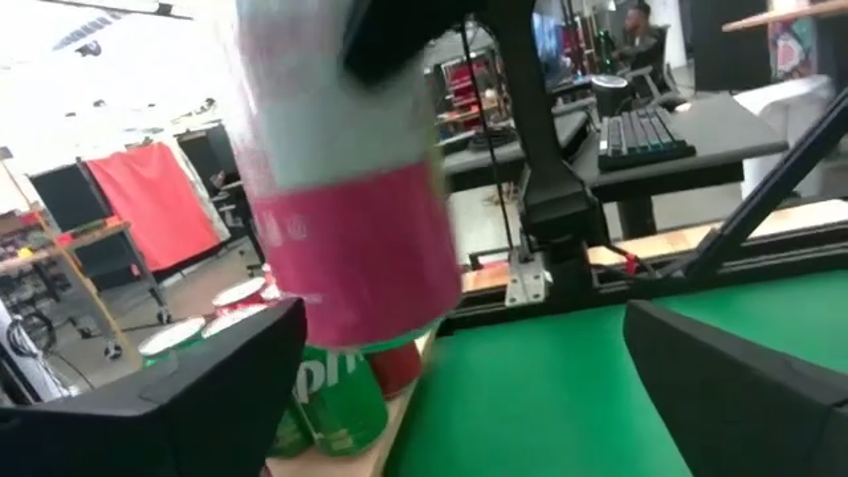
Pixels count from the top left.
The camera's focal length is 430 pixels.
**Question:** Keeping the gripper fixed, which way in the image must the green can located at (x=337, y=388) be moved to line up with it: left or right?
**Answer:** right

**Question:** Looking at this wrist camera image, in which direction, left or right, would the red can located at (x=395, y=363) have to be shifted to sit in line with the gripper?
**Answer:** right

